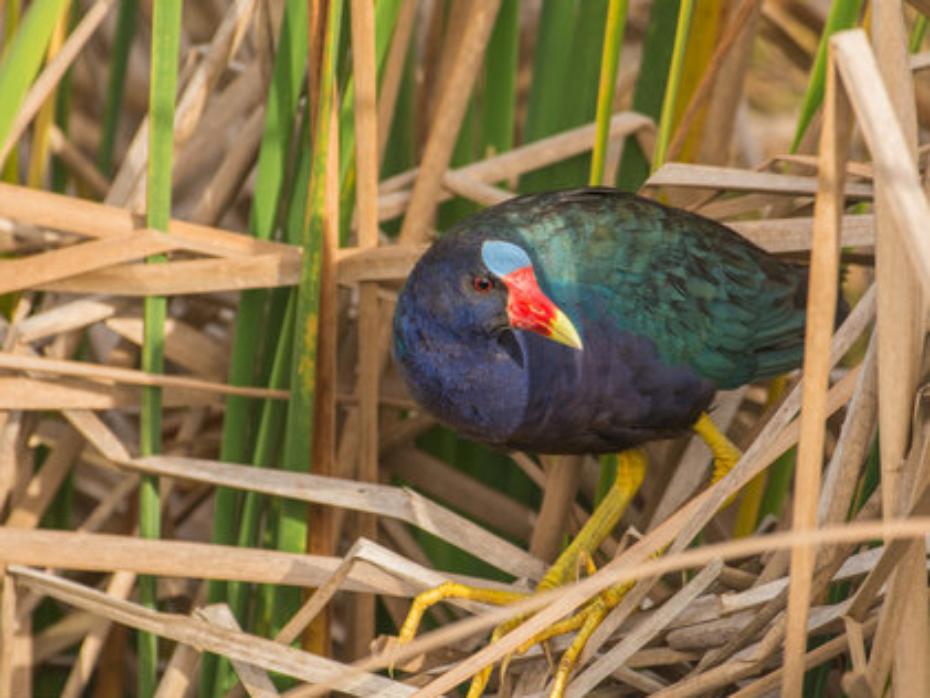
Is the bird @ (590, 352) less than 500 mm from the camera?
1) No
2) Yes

1

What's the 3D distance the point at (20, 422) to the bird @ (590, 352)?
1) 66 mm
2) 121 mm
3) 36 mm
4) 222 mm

4

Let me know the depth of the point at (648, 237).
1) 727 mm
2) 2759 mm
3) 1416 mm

1

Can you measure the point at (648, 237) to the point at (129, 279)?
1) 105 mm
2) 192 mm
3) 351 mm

2

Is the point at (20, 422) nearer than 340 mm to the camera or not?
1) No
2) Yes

1

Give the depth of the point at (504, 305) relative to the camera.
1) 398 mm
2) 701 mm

2

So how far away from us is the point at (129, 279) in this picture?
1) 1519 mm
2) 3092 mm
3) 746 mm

3

